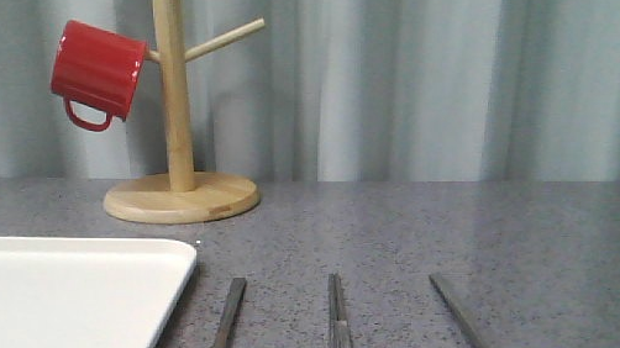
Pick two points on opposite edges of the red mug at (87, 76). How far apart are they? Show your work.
Physical size ~ 6.7 cm
Endpoints: (53, 66), (133, 90)
Size in pixels = sqrt((133 - 53)**2 + (90 - 66)**2) = 84 px
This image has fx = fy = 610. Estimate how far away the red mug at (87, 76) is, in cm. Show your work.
Distance from the camera = focal length * physical size / size in pixels = 610 * 6.7 / 84 = 48.7 cm
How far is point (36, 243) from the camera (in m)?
0.47
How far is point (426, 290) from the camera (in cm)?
40.4
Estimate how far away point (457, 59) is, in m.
0.61
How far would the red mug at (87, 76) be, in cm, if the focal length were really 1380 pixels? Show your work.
Distance from the camera = focal length * physical size / size in pixels = 1380 * 6.7 / 84 = 110.1 cm
